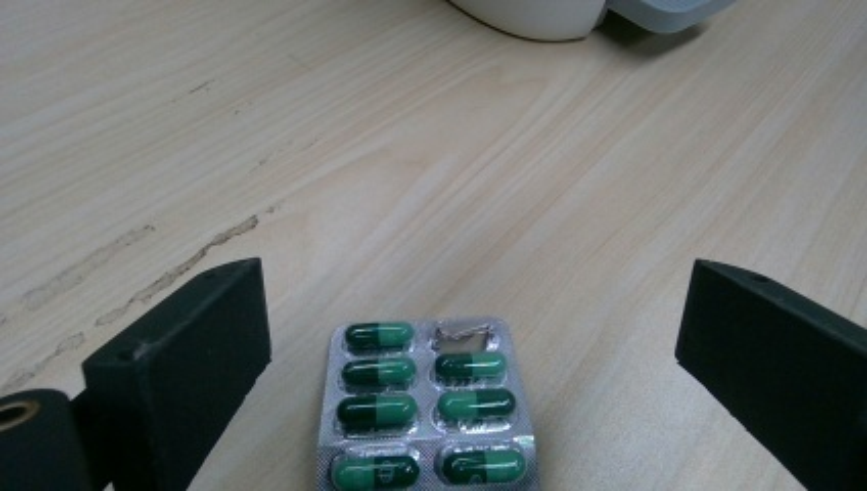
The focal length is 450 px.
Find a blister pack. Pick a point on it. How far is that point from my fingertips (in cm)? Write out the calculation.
Where the fingertips would meet: at (471, 275), depth ≈ 11.4 cm
Blister pack: at (426, 428), depth ≈ 12.3 cm
Forward = object depth - fingertip depth = 12.3 - 11.4 = 0.9 cm
Right of the fingertips ≈ -1.2 cm
Down from the fingertips ≈ 4.3 cm
Distance = √(forward² + right² + down²) = √(0.9² + (-1.2)² + 4.3²) = 4.6 cm
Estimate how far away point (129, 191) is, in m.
0.17
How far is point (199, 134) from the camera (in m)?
0.19
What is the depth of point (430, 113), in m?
0.20
